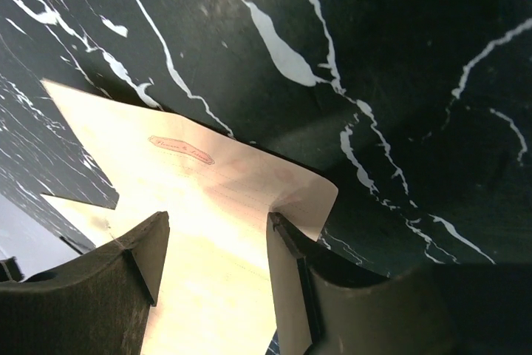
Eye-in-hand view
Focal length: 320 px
distance from fingertips to the letter near [192, 170] = 1.0in.
